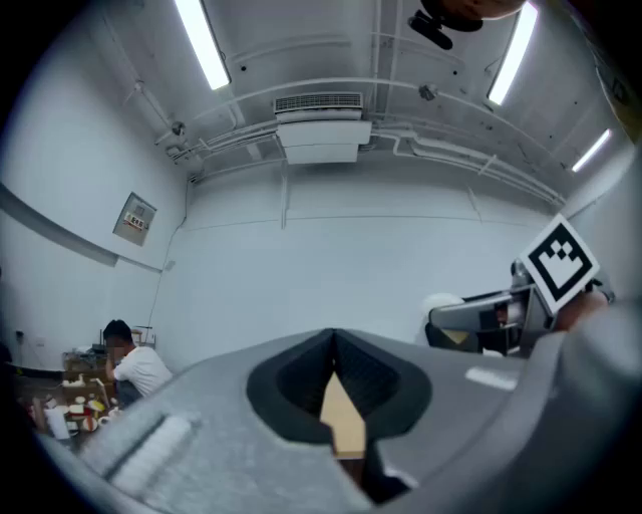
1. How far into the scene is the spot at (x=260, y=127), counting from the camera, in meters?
Roughly 1.300 meters.
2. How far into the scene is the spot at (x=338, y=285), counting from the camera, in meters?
Roughly 1.301 meters.
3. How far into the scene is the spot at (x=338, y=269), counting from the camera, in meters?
Roughly 1.347 meters.
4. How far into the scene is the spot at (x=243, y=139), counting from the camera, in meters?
Roughly 1.377 meters.
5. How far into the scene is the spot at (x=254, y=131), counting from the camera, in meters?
Roughly 1.328 meters.
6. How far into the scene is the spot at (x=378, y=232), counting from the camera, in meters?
Roughly 1.445 meters.
